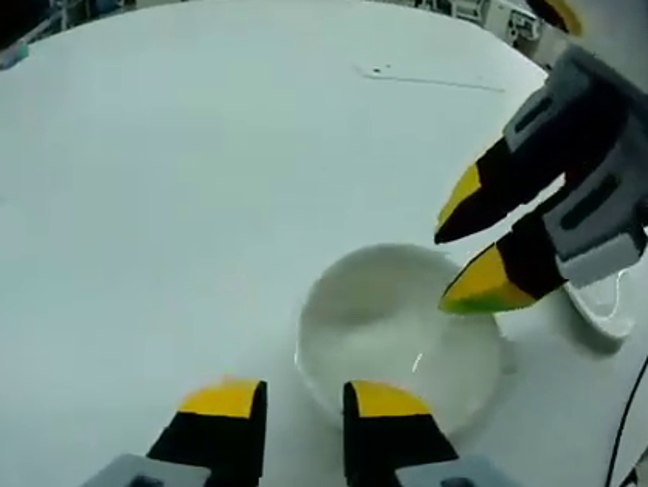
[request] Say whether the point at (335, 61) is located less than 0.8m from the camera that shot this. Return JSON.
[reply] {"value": true}
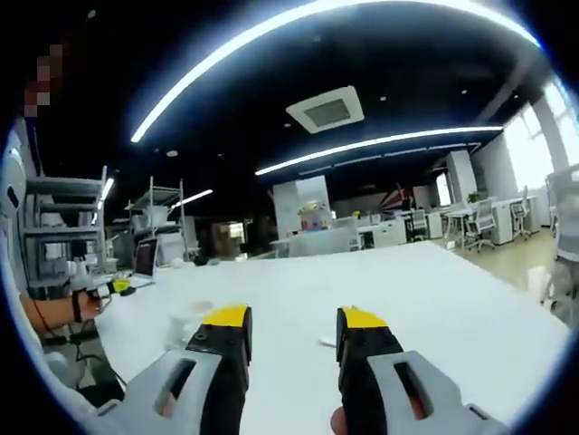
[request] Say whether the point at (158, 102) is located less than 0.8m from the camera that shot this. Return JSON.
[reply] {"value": false}
